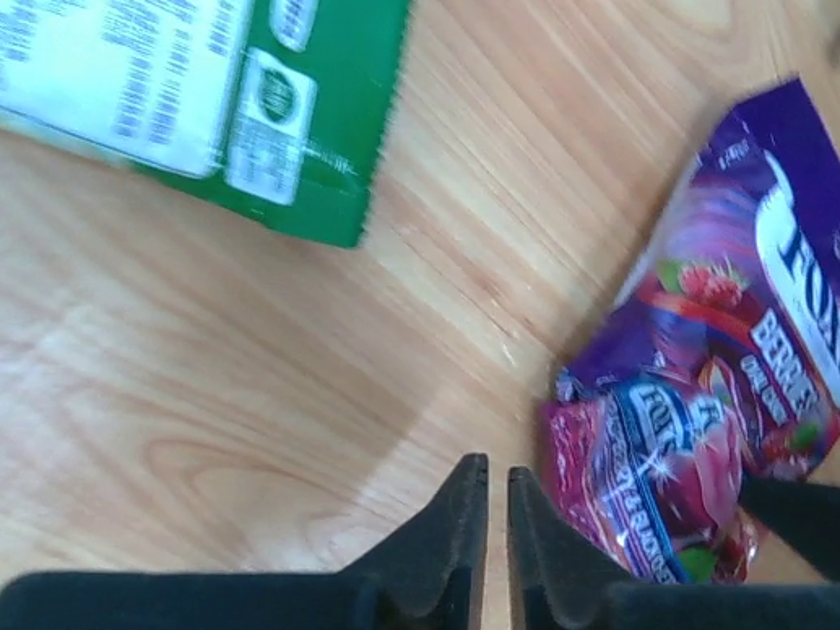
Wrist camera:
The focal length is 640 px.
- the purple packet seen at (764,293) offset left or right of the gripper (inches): 3.2 right
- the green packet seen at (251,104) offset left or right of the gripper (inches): 2.0 left
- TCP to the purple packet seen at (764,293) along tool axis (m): 0.069
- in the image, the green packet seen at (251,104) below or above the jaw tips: above
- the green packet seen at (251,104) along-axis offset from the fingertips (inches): 1.9
